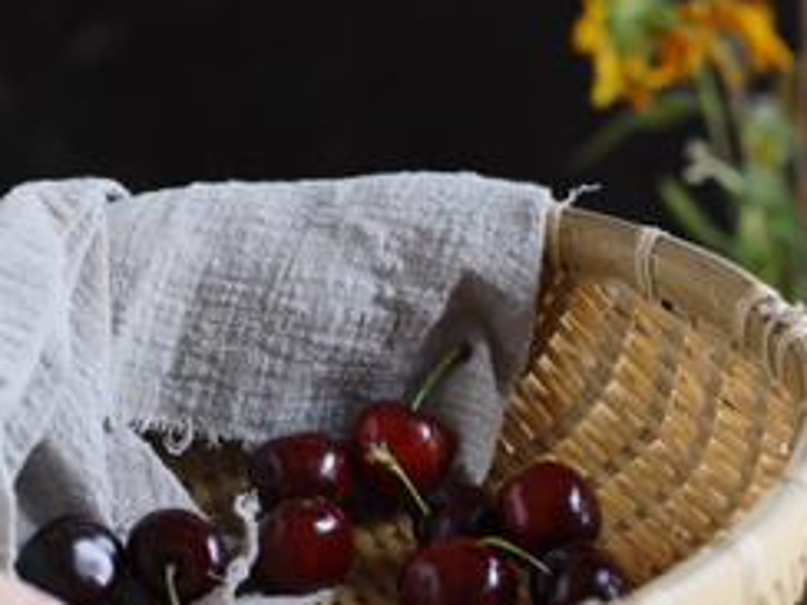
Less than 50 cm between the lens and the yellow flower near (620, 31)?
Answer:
no
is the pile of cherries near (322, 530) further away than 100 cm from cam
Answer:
no
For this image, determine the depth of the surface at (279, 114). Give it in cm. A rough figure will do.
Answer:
120
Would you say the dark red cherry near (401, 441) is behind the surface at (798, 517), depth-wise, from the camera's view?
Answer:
yes
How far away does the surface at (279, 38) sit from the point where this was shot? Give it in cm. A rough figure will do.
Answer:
120
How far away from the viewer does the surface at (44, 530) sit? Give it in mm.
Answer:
702
